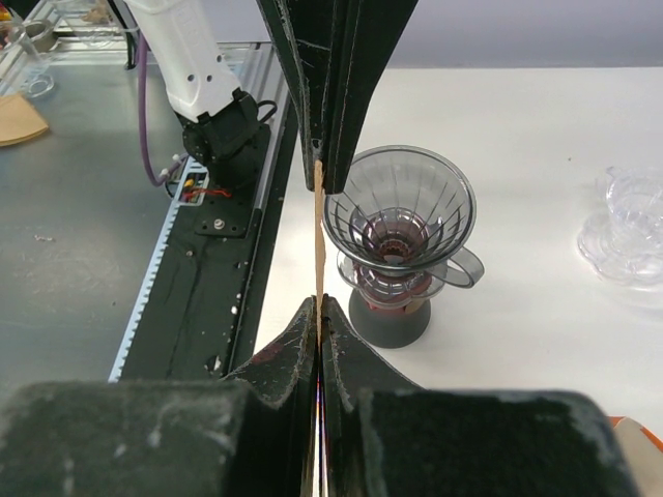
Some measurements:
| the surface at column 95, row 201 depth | 58 centimetres |
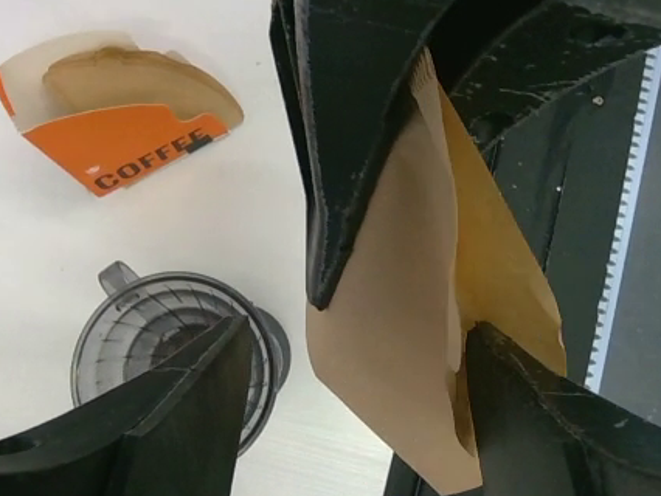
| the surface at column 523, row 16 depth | 8 centimetres |
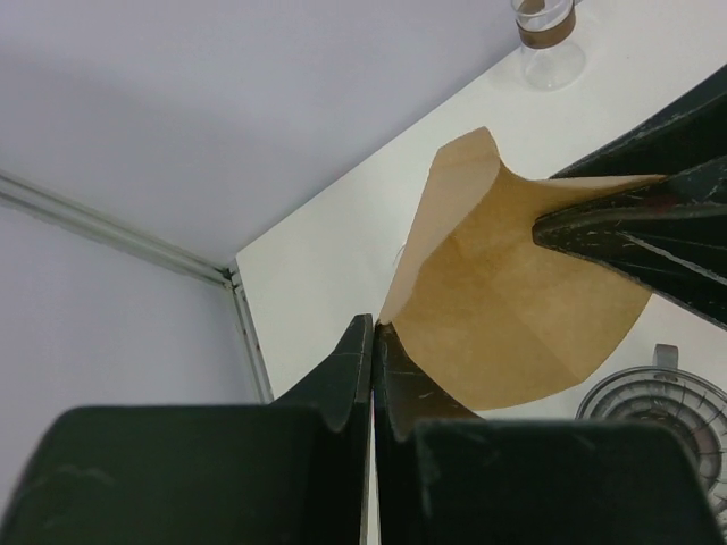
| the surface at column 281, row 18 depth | 54 centimetres |
